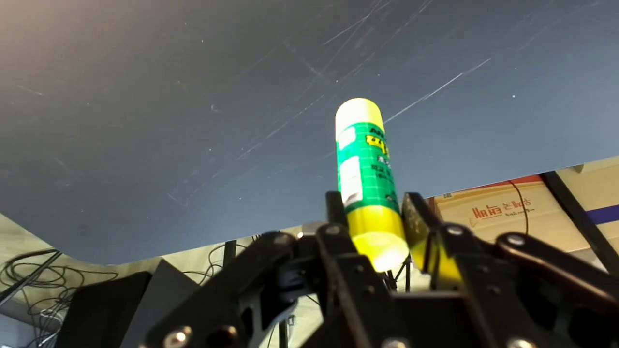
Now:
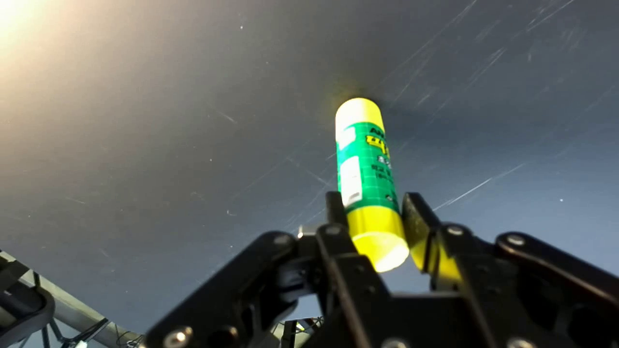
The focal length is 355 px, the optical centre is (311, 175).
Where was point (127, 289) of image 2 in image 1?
[83, 208]
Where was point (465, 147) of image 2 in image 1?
[448, 38]
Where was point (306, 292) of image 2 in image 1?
on the gripper
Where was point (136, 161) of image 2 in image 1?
[115, 40]
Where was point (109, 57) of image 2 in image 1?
out of view
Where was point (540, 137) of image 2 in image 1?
[509, 31]
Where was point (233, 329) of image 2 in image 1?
on the gripper
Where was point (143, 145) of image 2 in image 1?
[126, 19]
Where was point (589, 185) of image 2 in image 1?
[536, 81]
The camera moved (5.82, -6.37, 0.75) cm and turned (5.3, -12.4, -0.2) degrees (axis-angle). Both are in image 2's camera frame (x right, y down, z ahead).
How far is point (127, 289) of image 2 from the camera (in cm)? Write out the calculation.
Match in image 1: (83, 208)
Lens distortion: small
Without the rotation = (83, 208) rotated by (-5.3, 12.4, 0.2) degrees = (178, 236)
Disparity in y = 236 - 289 = -53 px
Pixels from centre = 236 - 175 = 61 px
Depth = (focal length * move down - pixels from centre * move ahead) / disparity = (355 * (-6.37) - 61 * 0.75) / (-53) = (-2261.35 - 45.75) / (-53) = -2307.1 / (-53) = 43.5 cm
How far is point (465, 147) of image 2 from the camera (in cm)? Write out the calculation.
Match in image 1: (448, 38)
Lens distortion: small
Without the rotation = (448, 38) rotated by (-5.3, 12.4, 0.2) degrees = (540, 62)
Disparity in y = 62 - 147 = -85 px
Pixels from centre = 62 - 175 = -113 px
Depth = (focal length * move down - pixels from centre * move ahead) / disparity = (355 * (-6.37) - (-113) * 0.75) / (-85) = (-2261.35 - (-84.75)) / (-85) = -2176.6 / (-85) = 25.6 cm
